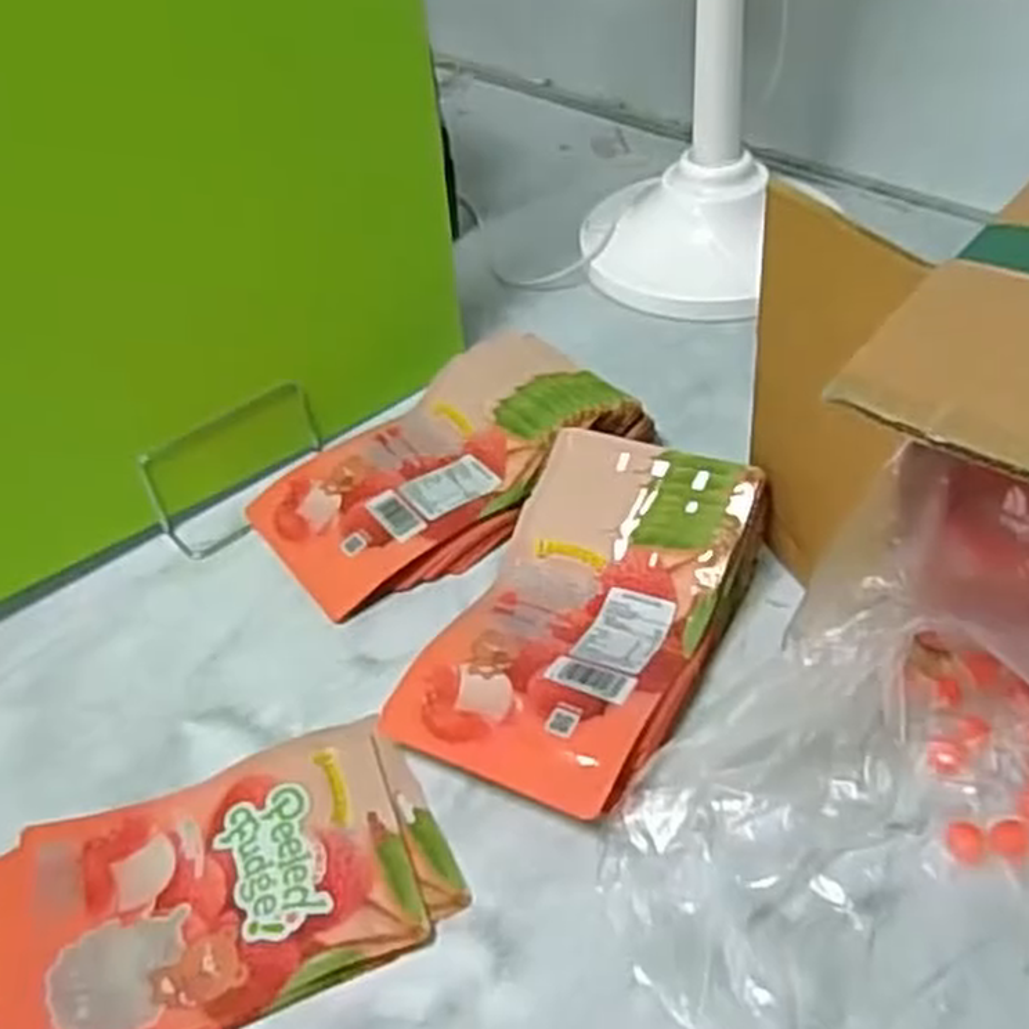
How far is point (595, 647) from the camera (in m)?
0.681
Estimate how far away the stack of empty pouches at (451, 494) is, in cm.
85.9
